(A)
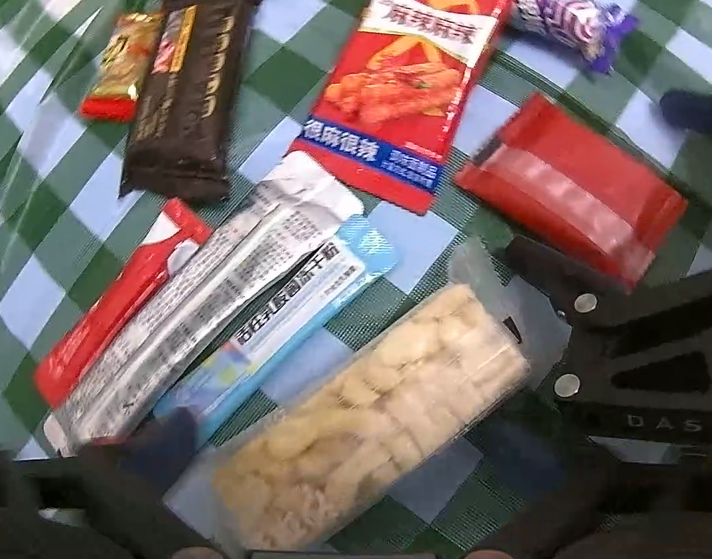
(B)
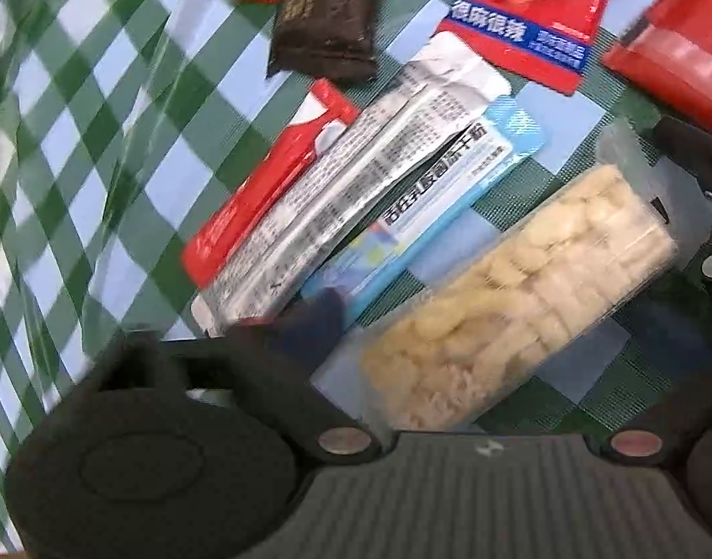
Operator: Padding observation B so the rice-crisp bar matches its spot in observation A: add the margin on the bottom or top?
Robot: top
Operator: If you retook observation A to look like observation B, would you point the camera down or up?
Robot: down
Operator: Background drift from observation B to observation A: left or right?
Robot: left
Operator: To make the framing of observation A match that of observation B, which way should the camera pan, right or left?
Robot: left
